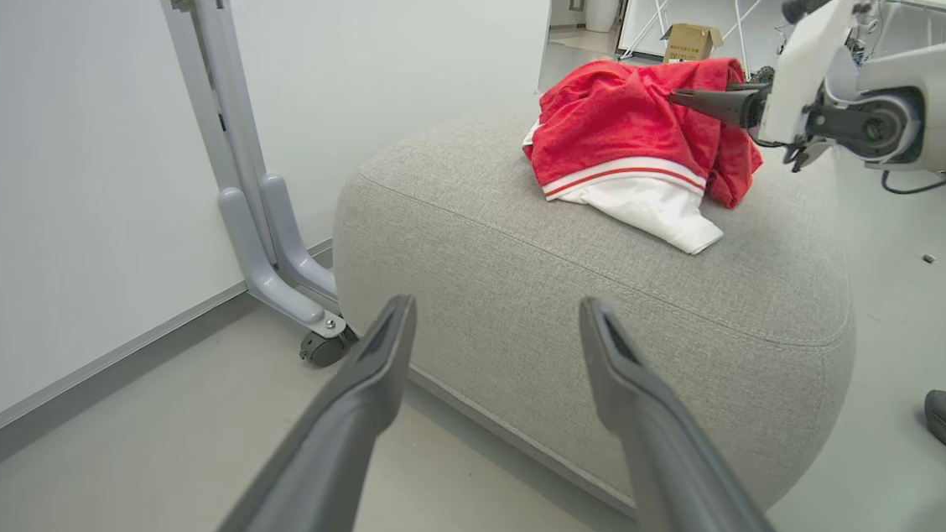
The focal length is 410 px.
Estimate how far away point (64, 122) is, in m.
0.416
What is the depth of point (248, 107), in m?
0.584
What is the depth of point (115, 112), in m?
0.452
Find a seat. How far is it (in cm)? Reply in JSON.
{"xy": [536, 276], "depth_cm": 37.0}
